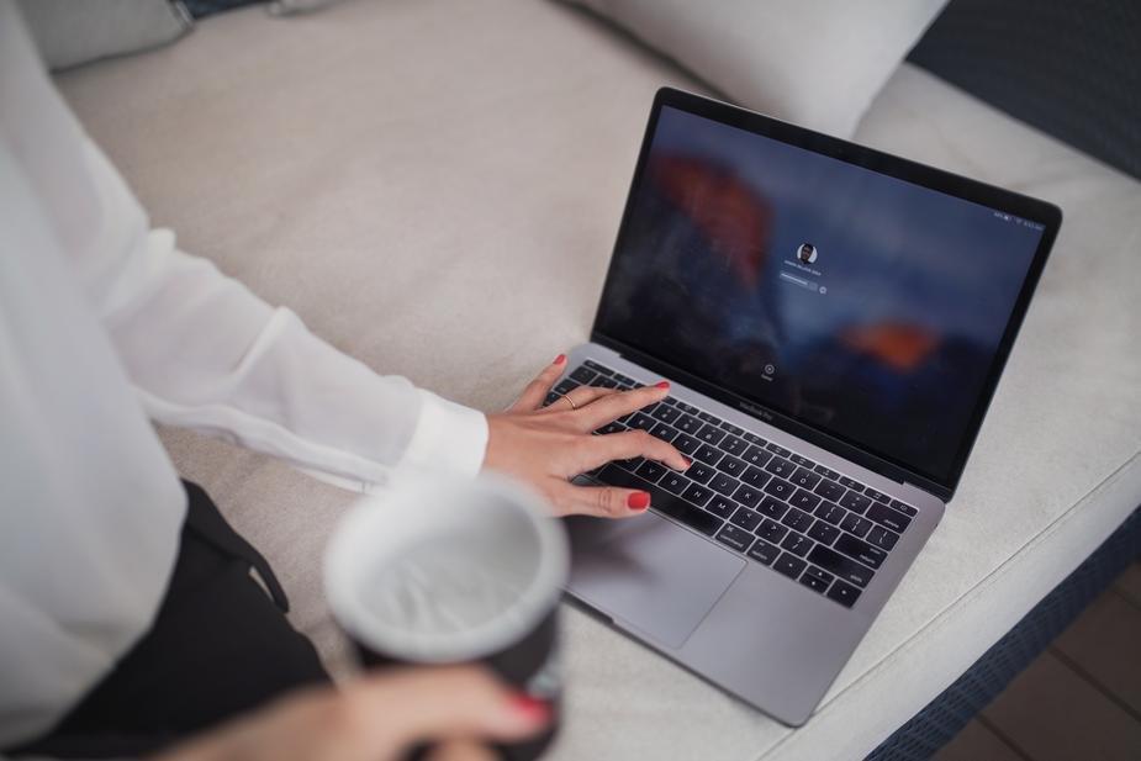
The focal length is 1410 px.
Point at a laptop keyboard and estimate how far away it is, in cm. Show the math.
Location: (755, 493)
Endpoints: (555, 390), (881, 560)
Size in pixels = √((881 - 555)² + (560 - 390)²) = 368 px
Real size ≈ 24.1 cm
Distance from the camera = focal length × real size / size in pixels = 1410 × 24.1 / 368 = 92.3 cm
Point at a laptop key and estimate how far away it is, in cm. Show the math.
Location: (664, 501)
Endpoints: (602, 469), (718, 528)
Size in pixels = √((718 - 602)² + (528 - 469)²) = 130 px
Real size ≈ 8.5 cm
Distance from the camera = focal length × real size / size in pixels = 1410 × 8.5 / 130 = 92.2 cm
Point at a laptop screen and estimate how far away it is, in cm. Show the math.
Location: (818, 286)
Endpoints: (629, 209), (992, 360)
Size in pixels = √((992 - 629)² + (360 - 209)²) = 393 px
Real size ≈ 26.6 cm
Distance from the camera = focal length × real size / size in pixels = 1410 × 26.6 / 393 = 95.4 cm
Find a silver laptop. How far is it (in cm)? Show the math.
Location: (790, 385)
Endpoints: (720, 686), (849, 143)
Size in pixels = √((849 - 720)² + (686 - 143)²) = 558 px
Real size ≈ 37.0 cm
Distance from the camera = focal length × real size / size in pixels = 1410 × 37.0 / 558 = 93.5 cm
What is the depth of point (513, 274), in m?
1.145
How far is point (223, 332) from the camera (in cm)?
79.0
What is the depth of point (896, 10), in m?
1.209
